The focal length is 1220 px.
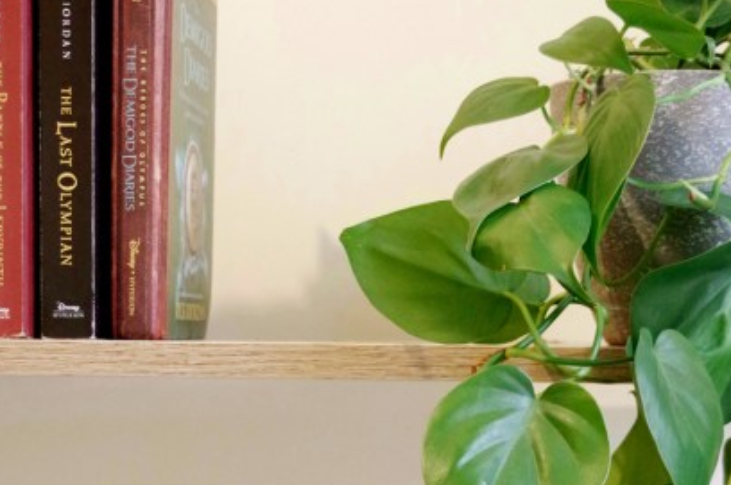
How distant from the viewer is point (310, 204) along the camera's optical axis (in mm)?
1056

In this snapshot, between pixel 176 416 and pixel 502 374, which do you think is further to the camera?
pixel 176 416

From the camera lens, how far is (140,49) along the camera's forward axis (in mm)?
802

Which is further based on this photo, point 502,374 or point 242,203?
point 242,203

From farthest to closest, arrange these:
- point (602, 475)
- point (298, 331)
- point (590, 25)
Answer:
point (298, 331)
point (590, 25)
point (602, 475)

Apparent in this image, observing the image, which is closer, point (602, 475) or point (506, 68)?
point (602, 475)

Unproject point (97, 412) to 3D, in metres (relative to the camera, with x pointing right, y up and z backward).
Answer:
(-0.23, -0.15, -1.06)

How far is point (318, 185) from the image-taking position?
41.6 inches

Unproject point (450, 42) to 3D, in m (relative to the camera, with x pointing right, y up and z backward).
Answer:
(0.07, 0.17, -1.06)

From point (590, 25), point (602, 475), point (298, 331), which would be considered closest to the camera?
point (602, 475)

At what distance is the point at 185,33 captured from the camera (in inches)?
33.4

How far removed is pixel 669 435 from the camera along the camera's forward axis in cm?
56

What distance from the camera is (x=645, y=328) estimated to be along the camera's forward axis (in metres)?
0.61

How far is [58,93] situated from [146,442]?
37 centimetres

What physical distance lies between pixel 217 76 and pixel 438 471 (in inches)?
22.9

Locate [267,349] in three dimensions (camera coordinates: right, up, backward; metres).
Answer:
(-0.06, -0.06, -0.74)

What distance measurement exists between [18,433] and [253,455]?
0.66 feet

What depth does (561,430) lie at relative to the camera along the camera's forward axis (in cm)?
59

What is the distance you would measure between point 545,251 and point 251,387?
0.52m

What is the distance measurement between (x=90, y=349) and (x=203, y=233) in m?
0.19

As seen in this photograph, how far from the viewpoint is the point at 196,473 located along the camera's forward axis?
1056 millimetres

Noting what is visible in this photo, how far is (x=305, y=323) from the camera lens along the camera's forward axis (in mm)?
1048

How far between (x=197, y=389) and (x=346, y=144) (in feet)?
0.81
